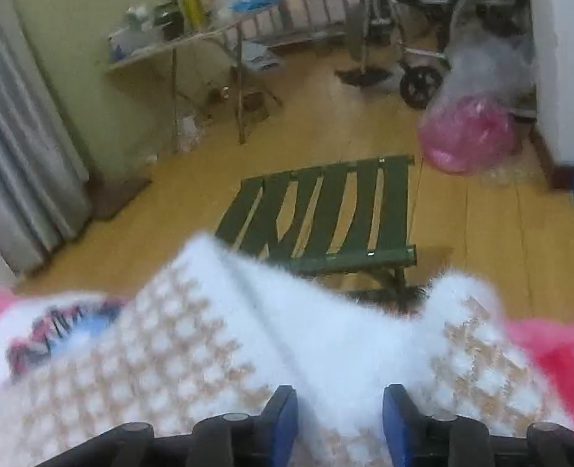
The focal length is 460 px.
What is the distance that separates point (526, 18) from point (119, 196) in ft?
4.670

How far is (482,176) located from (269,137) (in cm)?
80.2

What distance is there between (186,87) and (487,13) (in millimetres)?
1311

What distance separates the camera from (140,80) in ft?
5.735

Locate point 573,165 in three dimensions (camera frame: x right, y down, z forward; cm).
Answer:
(66.4, -17.9, 94.0)

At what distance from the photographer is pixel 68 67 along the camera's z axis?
1.441 meters

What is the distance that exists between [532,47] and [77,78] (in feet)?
4.773

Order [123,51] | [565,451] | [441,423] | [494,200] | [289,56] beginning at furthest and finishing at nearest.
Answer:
[289,56] → [123,51] → [494,200] → [441,423] → [565,451]

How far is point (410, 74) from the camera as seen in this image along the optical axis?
4.866 ft

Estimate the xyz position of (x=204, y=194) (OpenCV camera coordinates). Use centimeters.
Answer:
(-25.8, -12.5, 143.7)

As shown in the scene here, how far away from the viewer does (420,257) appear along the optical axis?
0.932m

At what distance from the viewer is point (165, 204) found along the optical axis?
1477 mm

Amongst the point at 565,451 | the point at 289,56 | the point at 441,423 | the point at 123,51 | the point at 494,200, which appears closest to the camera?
the point at 565,451

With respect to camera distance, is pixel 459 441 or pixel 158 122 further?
pixel 158 122

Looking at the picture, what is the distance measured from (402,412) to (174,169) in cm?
167.5

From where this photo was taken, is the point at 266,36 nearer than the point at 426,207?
No

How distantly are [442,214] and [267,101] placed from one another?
1164mm

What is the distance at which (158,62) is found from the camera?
1.824 metres

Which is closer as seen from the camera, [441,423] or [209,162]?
[441,423]

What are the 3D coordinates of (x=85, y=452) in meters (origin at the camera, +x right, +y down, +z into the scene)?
(-0.039, 0.039, 0.075)

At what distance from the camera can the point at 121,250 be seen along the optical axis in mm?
1326

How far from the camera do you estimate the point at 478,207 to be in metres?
1.012

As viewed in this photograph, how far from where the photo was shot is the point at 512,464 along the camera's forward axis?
7.1 cm
